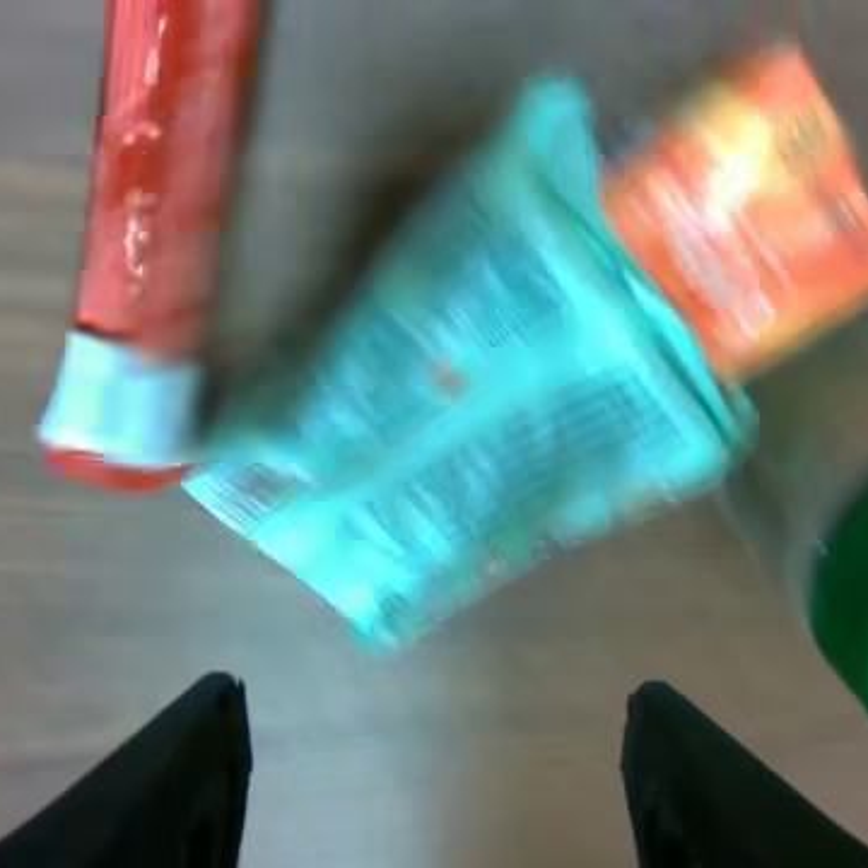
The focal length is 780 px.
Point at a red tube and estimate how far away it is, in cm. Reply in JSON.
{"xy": [116, 430], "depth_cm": 16.2}
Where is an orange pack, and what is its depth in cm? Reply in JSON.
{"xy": [753, 230], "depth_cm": 15.1}
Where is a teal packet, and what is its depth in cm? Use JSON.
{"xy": [502, 411], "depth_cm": 14.9}
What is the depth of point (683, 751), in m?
0.073
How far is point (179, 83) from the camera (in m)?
0.152
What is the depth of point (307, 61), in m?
0.159
